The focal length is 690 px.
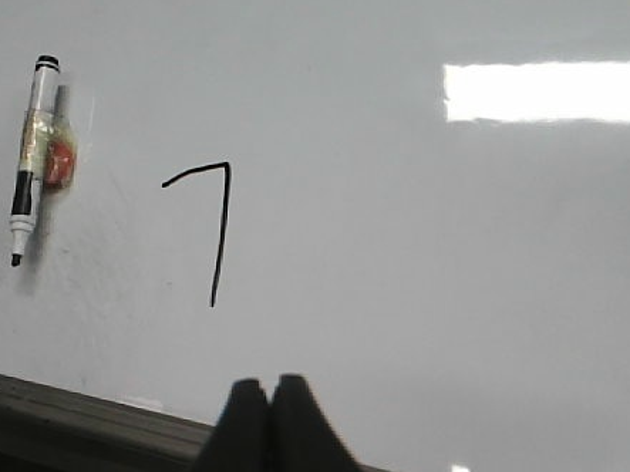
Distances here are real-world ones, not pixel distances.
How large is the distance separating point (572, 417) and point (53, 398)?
269 mm

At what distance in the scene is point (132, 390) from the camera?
375 mm

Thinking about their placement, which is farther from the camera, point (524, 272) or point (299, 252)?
point (299, 252)

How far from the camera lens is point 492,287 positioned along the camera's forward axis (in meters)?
0.334

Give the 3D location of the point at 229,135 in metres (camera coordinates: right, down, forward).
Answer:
(-0.050, -0.059, 0.405)

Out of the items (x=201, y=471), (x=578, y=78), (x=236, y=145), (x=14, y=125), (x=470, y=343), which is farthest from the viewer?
(x=14, y=125)

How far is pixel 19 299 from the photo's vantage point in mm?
416

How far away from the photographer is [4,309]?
1.369ft

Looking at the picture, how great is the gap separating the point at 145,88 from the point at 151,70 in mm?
13

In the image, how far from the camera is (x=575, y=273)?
0.325 meters

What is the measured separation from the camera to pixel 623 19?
35.5cm

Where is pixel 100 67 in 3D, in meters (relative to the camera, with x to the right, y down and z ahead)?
(-0.142, -0.111, 0.454)

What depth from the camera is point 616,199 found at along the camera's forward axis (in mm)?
330

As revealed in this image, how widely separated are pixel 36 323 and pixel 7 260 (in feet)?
0.164

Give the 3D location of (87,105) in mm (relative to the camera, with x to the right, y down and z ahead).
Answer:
(-148, -85, 447)

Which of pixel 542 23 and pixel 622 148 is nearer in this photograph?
pixel 622 148

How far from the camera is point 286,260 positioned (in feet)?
1.213

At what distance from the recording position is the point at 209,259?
15.12 inches

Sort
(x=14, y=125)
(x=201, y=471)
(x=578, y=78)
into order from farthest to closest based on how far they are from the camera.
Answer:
(x=14, y=125) > (x=578, y=78) > (x=201, y=471)

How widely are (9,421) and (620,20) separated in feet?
1.293

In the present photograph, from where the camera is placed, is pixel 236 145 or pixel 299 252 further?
pixel 236 145

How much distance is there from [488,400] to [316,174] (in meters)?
0.145

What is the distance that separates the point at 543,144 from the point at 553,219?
0.127 feet
